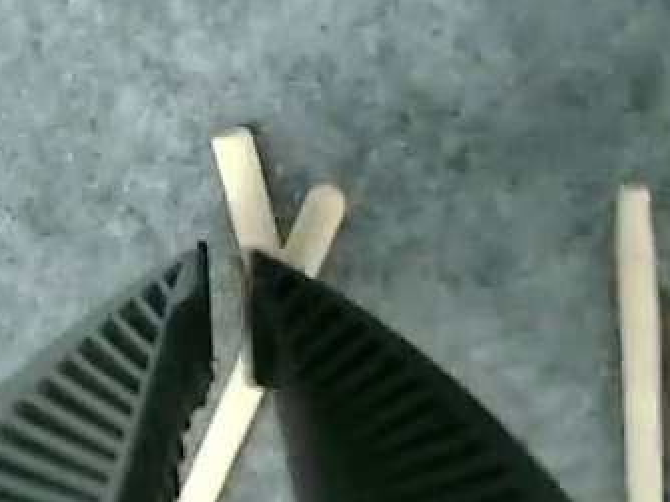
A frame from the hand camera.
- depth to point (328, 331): 11cm.
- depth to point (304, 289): 12cm.
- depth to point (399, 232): 14cm.
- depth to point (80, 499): 9cm.
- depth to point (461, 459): 9cm.
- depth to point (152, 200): 13cm.
